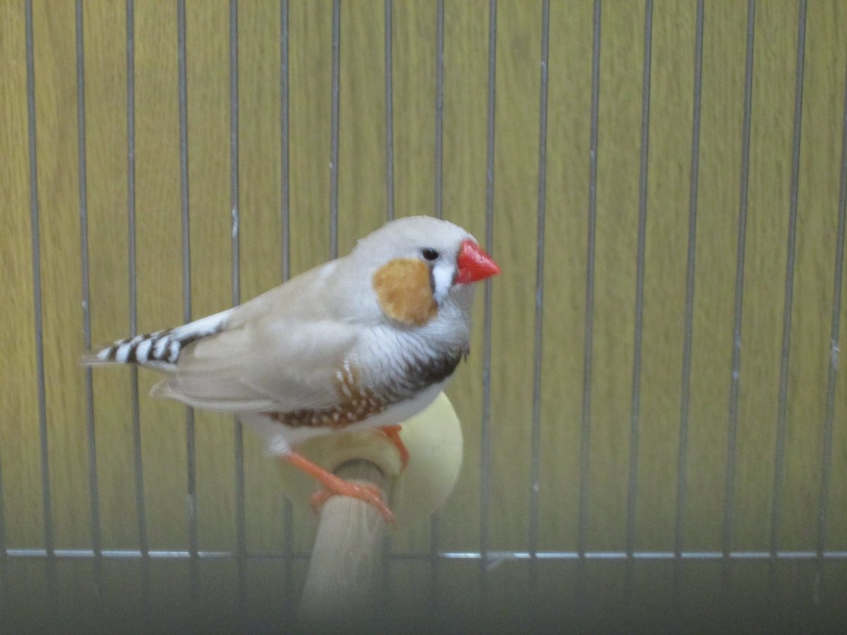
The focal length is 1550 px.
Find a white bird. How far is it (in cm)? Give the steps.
Location: (330, 344)
Edge pixels: (154, 395), (496, 270)
Apparent size = sqrt((496 - 154)^2 + (395 - 270)^2) = 364 px
True size: about 9.1 cm
Depth = focal length * true size / apparent size = 1550 * 9.1 / 364 = 38.8 cm
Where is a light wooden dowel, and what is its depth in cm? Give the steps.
Location: (346, 555)
Edge pixels: (330, 626), (365, 461)
Apparent size = sqrt((365 - 330)^2 + (626 - 461)^2) = 169 px
True size: about 3.7 cm
Depth = focal length * true size / apparent size = 1550 * 3.7 / 169 = 33.9 cm
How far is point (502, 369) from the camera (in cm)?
49.6
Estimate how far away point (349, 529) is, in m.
0.35
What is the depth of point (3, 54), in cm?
44.8
